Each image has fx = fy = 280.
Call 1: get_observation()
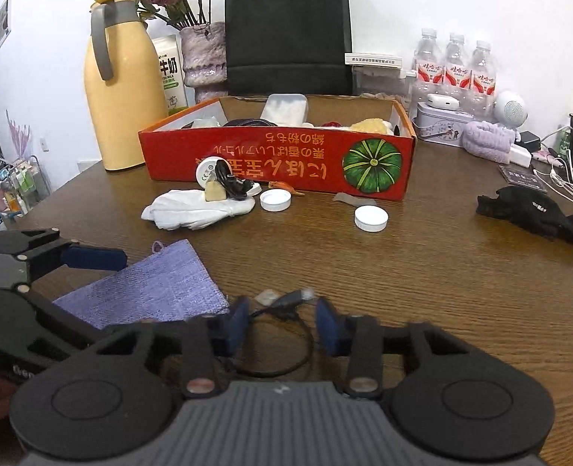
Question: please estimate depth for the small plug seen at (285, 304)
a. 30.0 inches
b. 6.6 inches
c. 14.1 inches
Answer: b. 6.6 inches

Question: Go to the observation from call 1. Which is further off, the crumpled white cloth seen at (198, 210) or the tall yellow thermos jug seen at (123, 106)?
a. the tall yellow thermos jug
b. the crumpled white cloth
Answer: a. the tall yellow thermos jug

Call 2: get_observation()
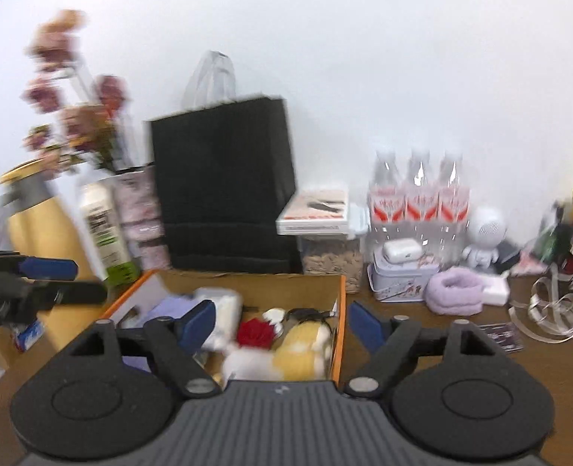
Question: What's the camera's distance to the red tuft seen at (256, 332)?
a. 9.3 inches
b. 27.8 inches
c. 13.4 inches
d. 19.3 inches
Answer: c. 13.4 inches

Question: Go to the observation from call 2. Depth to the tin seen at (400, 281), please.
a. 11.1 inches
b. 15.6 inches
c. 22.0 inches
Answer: b. 15.6 inches

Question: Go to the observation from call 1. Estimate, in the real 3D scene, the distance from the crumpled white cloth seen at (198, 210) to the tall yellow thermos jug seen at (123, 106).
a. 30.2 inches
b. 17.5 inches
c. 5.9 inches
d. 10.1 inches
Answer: d. 10.1 inches

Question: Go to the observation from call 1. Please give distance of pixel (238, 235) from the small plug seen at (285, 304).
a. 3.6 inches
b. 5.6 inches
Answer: a. 3.6 inches

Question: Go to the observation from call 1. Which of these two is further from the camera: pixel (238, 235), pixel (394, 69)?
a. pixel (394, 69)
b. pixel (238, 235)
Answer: a. pixel (394, 69)

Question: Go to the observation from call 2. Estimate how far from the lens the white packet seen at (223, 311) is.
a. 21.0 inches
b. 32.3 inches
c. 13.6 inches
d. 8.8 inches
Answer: c. 13.6 inches

